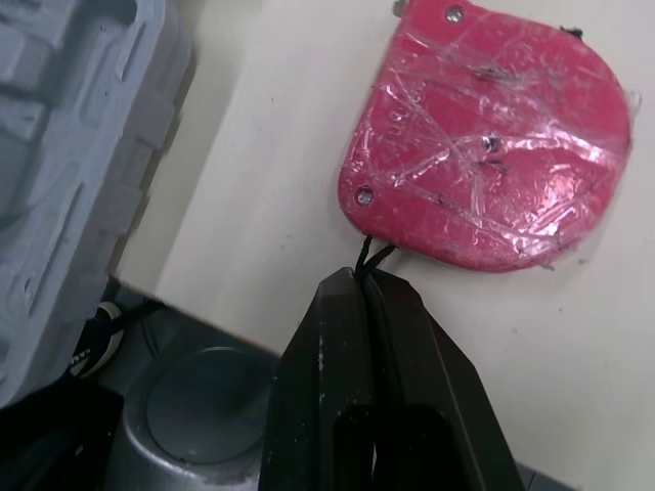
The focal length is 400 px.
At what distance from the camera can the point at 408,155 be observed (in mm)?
90

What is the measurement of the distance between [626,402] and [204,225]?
0.114 meters

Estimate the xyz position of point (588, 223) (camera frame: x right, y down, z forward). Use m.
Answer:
(0.056, -0.005, 0.084)

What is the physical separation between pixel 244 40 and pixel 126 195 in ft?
0.182

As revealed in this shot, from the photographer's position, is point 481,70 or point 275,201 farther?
point 275,201

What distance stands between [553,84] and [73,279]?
0.122 m

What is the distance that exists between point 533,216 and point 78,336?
0.120 metres

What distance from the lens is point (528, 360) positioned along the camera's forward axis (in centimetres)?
9.6

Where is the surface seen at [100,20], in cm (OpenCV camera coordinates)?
(-6.4, -6.4, 11.1)

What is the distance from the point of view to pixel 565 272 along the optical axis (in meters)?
0.096

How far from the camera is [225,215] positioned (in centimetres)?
11.0

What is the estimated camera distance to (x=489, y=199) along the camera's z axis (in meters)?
0.086

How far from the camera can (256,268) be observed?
10.8cm

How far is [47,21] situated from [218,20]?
0.047 m

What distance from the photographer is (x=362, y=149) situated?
0.093 m

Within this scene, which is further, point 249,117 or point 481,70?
point 249,117

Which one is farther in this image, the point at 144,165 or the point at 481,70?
the point at 144,165

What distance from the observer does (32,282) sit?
95mm

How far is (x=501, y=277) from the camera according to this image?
0.098 metres

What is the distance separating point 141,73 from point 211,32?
3.1 cm

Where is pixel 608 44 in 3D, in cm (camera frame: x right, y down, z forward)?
(7.1, -5.1, 9.9)
